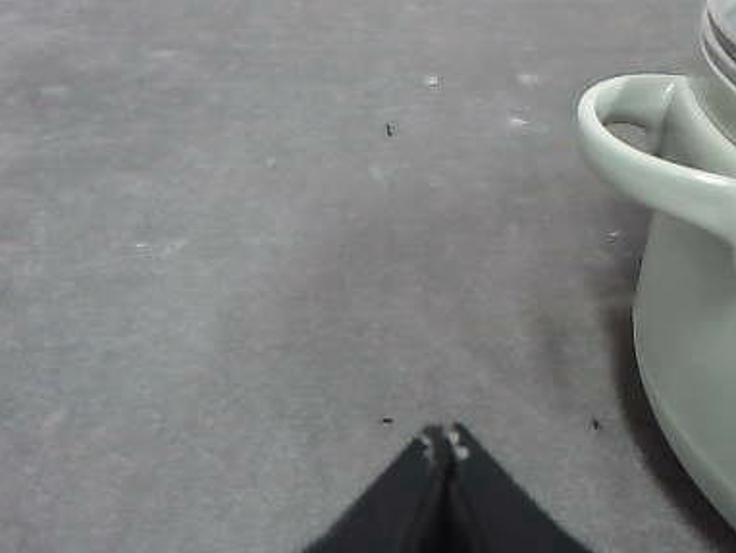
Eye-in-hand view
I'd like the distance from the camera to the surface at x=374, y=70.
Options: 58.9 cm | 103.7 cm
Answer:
58.9 cm
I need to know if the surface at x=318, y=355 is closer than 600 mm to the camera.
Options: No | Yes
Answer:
Yes
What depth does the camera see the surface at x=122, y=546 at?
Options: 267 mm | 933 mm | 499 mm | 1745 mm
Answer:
267 mm
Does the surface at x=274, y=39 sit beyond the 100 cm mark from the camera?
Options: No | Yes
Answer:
No
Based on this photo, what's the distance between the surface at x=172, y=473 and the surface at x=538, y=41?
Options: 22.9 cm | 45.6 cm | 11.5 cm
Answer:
45.6 cm
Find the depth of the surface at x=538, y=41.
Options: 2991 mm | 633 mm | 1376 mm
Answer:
633 mm
